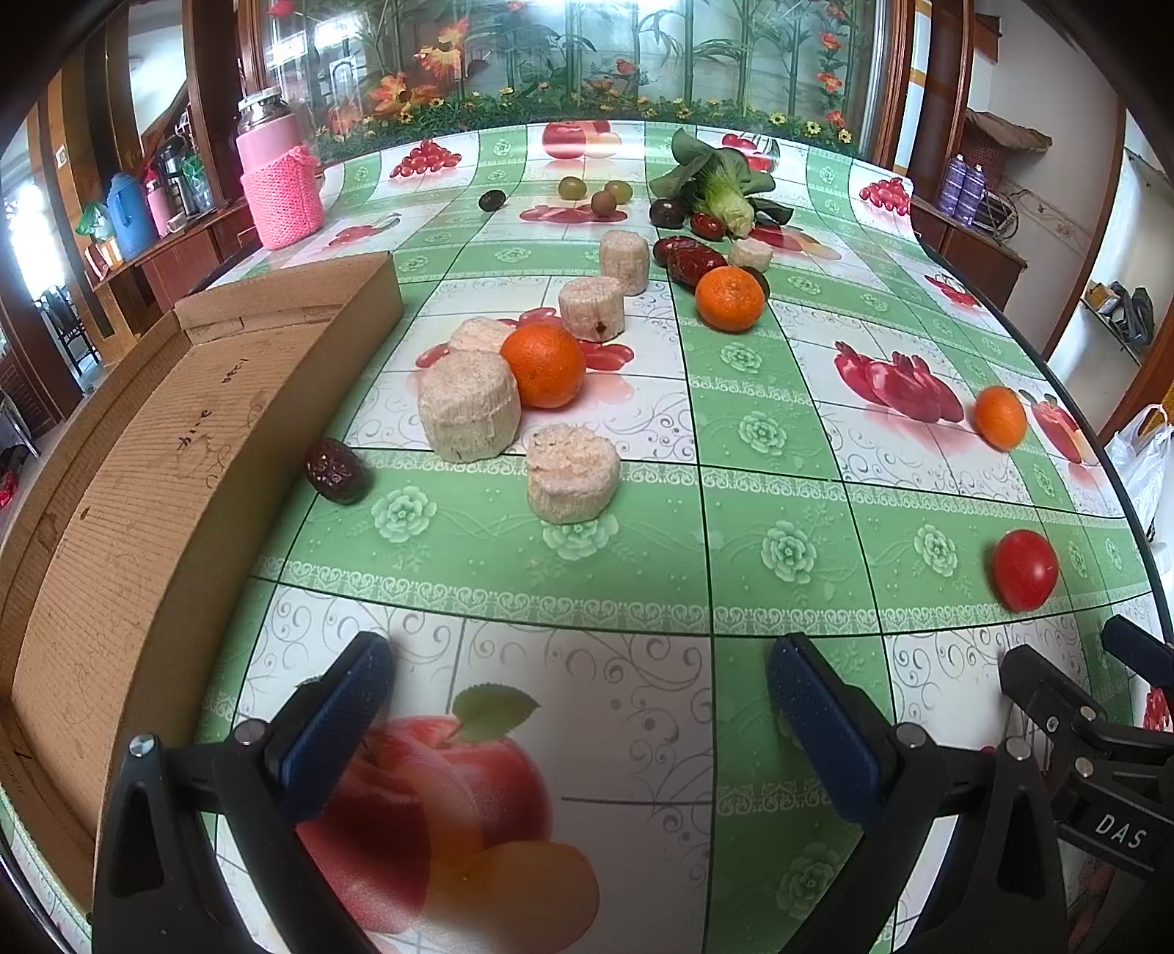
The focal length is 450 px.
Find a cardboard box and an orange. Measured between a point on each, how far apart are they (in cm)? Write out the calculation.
Cardboard box: at (250, 379), depth ~ 18.5 cm
Orange: at (544, 356), depth ~ 14.8 cm
Difference across the image ~ 16.2 cm
Depth difference = 18.5 - 14.8 = 3.7 cm
Total distance = sqrt(difference across the image**2 + depth difference**2) = sqrt(16.2**2 + 3.7**2) = 16.6 cm
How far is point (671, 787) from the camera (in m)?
0.091
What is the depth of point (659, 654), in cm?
11.2
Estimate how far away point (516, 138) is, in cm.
38.8
